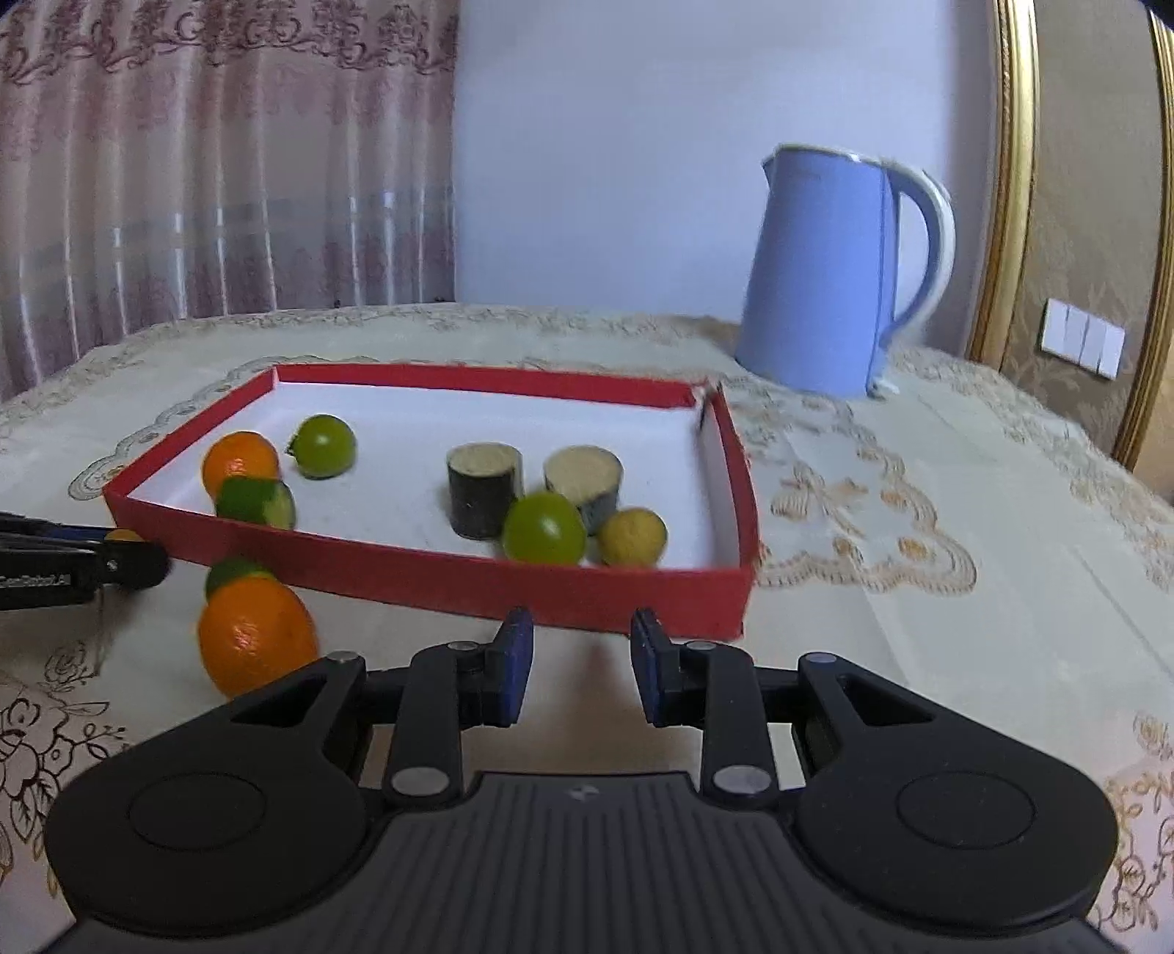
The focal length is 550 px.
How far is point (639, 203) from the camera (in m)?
1.075
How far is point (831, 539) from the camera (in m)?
0.263
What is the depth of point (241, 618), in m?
0.143
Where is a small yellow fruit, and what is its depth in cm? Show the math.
Pixel: (633, 536)
Edges: (596, 538), (667, 538)
Size in the image = 667 − 596 = 71 px
Physical size ≈ 2.9 cm
Distance = focal length × physical size ÷ size in the image = 550 × 2.9 ÷ 71 = 22.5 cm
